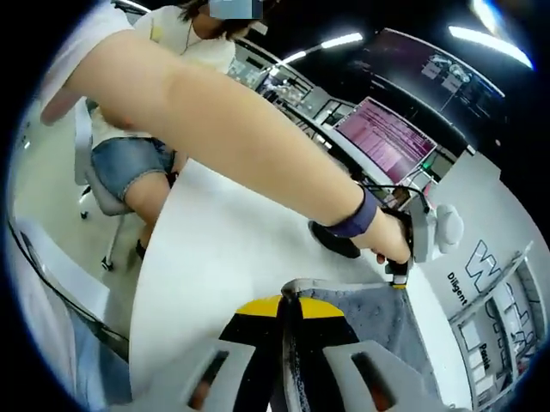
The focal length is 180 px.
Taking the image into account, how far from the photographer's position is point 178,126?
0.114 m

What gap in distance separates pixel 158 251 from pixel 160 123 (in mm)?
104

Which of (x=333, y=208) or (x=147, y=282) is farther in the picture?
(x=333, y=208)

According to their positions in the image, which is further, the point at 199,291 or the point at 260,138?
the point at 260,138

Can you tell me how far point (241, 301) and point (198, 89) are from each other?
0.529 feet

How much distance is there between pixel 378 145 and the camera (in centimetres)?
53.2

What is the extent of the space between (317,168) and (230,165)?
7.1 centimetres

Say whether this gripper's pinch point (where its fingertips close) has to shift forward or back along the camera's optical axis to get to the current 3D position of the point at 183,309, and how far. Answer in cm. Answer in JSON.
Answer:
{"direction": "back", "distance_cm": 4.3}

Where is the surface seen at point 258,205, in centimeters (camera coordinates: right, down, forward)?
(-3.4, -1.1, 22.0)

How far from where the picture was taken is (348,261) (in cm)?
27.0

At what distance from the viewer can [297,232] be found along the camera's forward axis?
234mm

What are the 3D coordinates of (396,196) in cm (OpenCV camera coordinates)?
(182.2, -30.3, 260.6)

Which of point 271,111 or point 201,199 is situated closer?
point 271,111

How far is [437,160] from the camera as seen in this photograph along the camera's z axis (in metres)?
2.485

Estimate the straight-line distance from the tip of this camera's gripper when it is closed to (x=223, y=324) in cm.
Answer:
6.3

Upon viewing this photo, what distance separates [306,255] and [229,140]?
0.149m

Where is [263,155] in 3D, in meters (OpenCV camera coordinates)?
(-0.017, -0.044, 0.132)

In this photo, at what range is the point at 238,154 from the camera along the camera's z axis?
131 mm

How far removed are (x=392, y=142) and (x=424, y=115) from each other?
164mm

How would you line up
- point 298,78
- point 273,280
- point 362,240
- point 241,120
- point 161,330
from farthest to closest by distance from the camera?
point 298,78, point 362,240, point 273,280, point 241,120, point 161,330

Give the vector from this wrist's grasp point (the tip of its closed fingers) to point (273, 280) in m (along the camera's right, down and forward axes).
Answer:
(-0.022, 0.001, 0.022)

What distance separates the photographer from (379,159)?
0.525m

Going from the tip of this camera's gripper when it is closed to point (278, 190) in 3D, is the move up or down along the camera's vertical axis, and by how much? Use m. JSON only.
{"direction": "up", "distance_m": 0.075}

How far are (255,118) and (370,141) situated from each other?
566 mm

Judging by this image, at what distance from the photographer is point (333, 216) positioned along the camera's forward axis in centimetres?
16.6

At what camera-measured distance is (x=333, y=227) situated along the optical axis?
177 millimetres

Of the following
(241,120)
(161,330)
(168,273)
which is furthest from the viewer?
(241,120)
